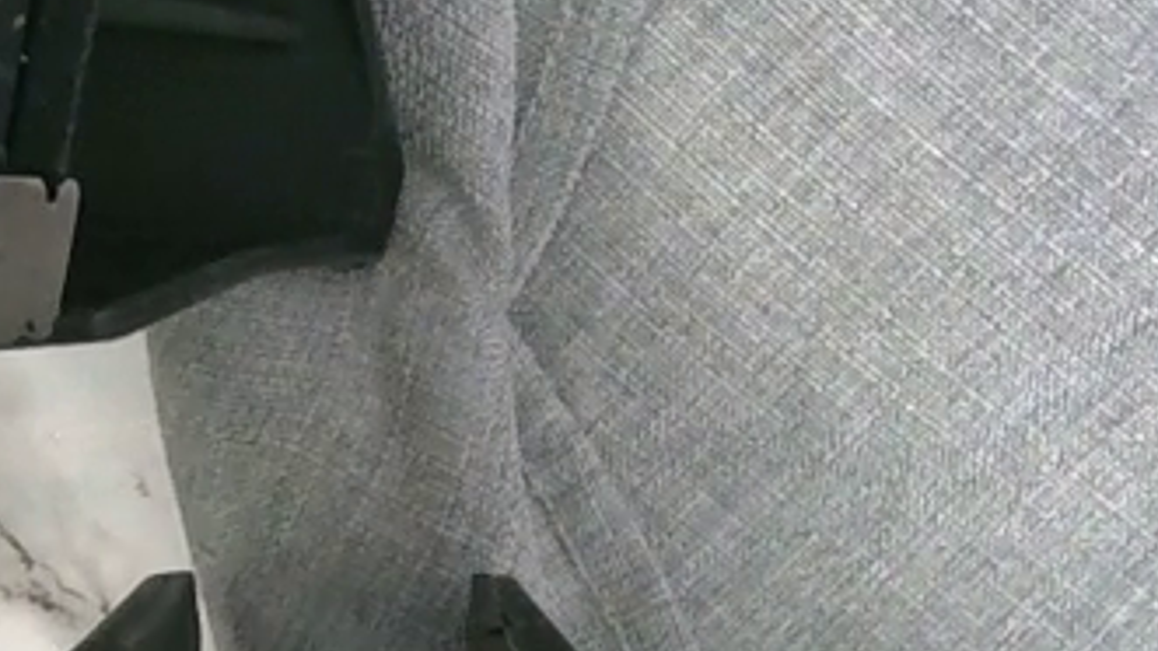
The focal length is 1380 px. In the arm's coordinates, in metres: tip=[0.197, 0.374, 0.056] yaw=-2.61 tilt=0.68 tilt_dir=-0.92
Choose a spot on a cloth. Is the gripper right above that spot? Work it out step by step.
Cloth: pixel (932, 295)
Spot straight below the gripper: (357, 546)
Error right in the image ≈ 0.072 m
Error up in the image ≈ 0.030 m
Image right, in the arm's axes = (cos(yaw), sin(yaw)) = (cos(-2.61), sin(-2.61)) = (-0.862, -0.507)
Image up, in the arm's axes = (-sin(yaw), cos(yaw)) = (0.507, -0.862)
Move = error right × image right + error up × image up = 0.072 × (-0.862, -0.507) + 0.030 × (0.507, -0.862) = (-0.047, -0.062) m
Goal = tip + move = (0.197, 0.374) + (-0.047, -0.062) = (0.150, 0.312) m
Length of the move = √((-0.047)² + (-0.062)²) = 0.078 m
Lined up (within 0.02 m)? 0.078 ≥ 0.02, so no
